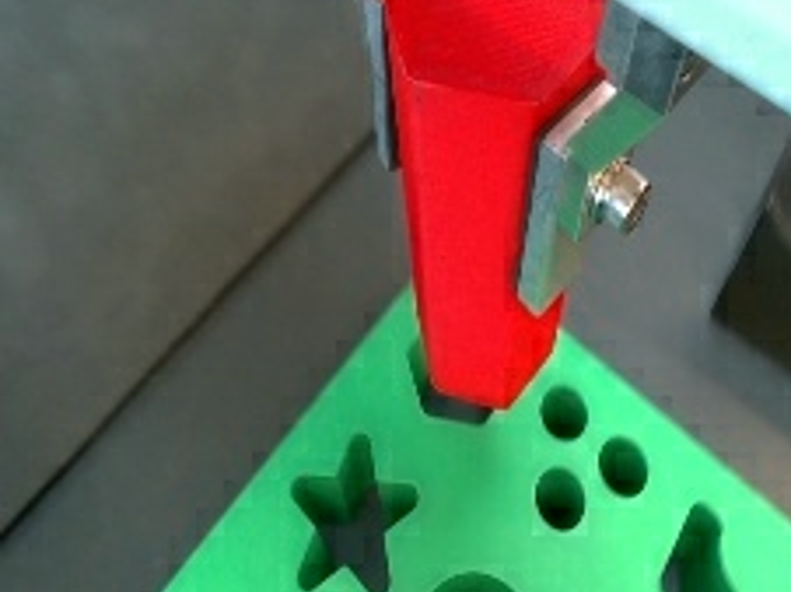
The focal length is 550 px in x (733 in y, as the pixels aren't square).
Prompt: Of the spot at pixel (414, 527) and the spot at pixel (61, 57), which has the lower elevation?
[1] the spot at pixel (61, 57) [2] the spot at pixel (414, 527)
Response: [2]

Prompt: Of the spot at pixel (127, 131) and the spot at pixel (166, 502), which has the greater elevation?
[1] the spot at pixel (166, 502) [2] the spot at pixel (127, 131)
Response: [2]

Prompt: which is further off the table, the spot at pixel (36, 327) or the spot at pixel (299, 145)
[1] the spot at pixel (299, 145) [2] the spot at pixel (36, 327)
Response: [2]

